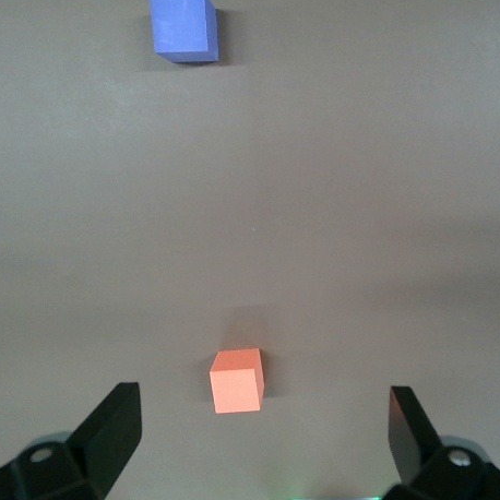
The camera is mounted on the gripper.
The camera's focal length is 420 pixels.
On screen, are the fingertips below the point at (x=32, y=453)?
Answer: Nope.
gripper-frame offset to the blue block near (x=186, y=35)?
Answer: Go 107 mm left, 248 mm up and 330 mm forward.
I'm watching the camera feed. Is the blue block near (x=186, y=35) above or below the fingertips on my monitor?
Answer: The blue block near (x=186, y=35) appears above the fingertips in the photo.
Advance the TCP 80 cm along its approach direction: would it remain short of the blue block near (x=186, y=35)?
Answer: Nope.
